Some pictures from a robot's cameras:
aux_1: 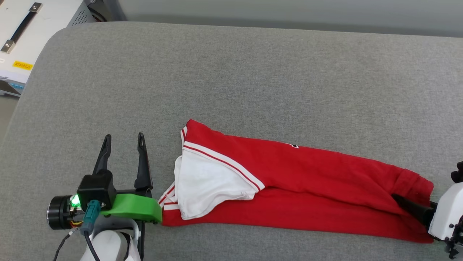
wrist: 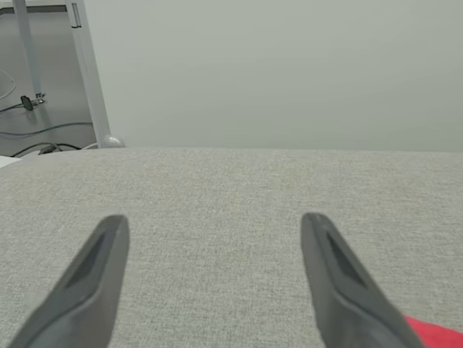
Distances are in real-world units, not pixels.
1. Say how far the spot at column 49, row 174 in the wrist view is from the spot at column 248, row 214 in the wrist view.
approx 21.5 cm
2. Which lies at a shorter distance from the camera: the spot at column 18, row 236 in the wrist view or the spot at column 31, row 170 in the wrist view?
It looks like the spot at column 18, row 236 in the wrist view is nearer.
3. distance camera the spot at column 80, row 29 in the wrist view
Roughly 65.1 cm.
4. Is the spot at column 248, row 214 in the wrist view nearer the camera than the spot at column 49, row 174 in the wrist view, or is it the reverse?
It's the spot at column 248, row 214 in the wrist view.
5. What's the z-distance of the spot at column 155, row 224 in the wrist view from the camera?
Around 32.7 cm.
